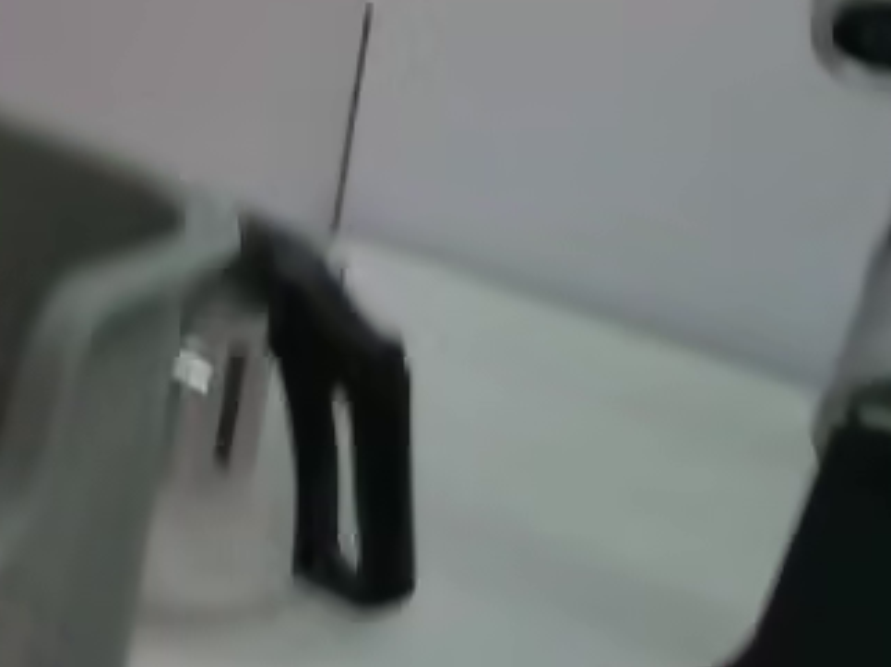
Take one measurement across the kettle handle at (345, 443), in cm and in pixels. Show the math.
Physical span ~ 11.5 cm
Endpoints: (306, 241), (378, 608)
Span in pixels = sqrt((378 - 306)**2 + (608 - 241)**2) = 374 px
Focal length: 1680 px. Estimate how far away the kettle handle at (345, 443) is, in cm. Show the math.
Depth = focal length * physical span / span in pixels = 1680 * 11.5 / 374 = 51.7 cm
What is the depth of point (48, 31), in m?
0.653
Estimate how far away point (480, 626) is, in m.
0.590
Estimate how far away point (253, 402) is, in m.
0.554
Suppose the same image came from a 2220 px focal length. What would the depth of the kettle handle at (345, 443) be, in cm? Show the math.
Depth = focal length * physical span / span in pixels = 2220 * 11.5 / 374 = 68.3 cm
